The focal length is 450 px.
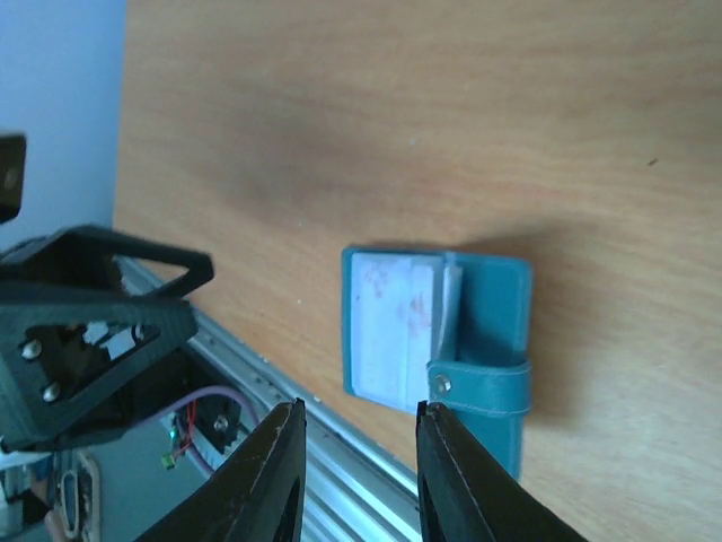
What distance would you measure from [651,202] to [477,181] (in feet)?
0.27

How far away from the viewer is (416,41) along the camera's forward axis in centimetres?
26.1

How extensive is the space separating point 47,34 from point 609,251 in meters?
0.65

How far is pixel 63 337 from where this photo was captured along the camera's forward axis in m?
0.20

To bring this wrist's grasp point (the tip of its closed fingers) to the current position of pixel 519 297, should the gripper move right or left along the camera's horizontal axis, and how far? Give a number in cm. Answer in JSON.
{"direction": "right", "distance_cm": 6.7}

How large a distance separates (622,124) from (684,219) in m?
0.05

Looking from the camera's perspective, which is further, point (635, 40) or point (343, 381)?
point (343, 381)

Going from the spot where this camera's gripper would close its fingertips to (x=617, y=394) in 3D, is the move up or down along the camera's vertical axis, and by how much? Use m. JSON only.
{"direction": "down", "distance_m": 0.025}

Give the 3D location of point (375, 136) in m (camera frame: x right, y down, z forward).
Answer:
(0.011, -0.085, 0.287)

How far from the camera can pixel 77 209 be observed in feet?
2.05

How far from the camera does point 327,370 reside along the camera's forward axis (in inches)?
13.10

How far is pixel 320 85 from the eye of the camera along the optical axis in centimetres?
31.6

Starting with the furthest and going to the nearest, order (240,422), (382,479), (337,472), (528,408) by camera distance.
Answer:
(240,422) > (337,472) > (382,479) > (528,408)

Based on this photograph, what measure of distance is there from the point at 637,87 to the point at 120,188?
57.1cm

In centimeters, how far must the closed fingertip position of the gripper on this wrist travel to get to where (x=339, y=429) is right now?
26.0

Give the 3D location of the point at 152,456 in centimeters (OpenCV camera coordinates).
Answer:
(-25.9, 23.9, 55.7)

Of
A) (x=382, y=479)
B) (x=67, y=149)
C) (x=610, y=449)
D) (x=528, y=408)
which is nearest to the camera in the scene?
(x=528, y=408)

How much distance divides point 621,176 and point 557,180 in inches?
1.07

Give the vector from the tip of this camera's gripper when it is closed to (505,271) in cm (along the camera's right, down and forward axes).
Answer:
(6.3, -3.2, 9.6)

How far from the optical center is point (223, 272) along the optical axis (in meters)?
0.42

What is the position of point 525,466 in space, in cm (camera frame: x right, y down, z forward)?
(9.0, 10.7, 23.6)

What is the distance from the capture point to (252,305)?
39.1cm

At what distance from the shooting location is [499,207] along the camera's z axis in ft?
0.77

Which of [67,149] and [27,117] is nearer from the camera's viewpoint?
[27,117]

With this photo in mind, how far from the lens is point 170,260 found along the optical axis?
254mm

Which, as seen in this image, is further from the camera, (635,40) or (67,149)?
(67,149)

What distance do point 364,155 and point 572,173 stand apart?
13.2 cm
